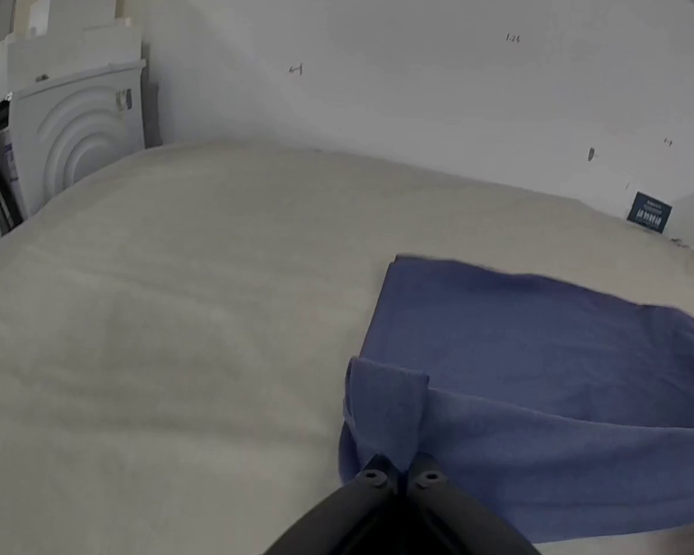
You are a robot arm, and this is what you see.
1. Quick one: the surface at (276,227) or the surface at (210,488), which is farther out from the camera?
The surface at (276,227)
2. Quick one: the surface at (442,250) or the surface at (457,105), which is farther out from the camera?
The surface at (457,105)
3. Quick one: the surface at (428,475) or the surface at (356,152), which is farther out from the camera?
The surface at (356,152)
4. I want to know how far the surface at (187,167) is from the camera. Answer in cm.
77.6 centimeters
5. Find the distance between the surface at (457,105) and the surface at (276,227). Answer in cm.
72.5 centimeters
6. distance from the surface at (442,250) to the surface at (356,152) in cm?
68.8 centimeters
